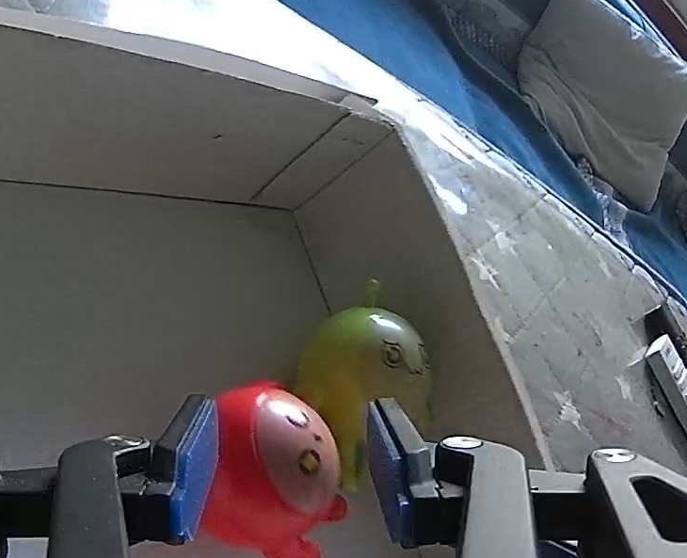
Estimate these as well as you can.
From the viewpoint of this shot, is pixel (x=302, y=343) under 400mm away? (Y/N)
Y
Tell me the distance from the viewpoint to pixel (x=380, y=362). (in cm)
23.4cm
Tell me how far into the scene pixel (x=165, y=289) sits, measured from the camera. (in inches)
9.5in
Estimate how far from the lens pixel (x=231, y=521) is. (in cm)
17.8cm
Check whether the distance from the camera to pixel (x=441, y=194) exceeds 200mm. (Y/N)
Y
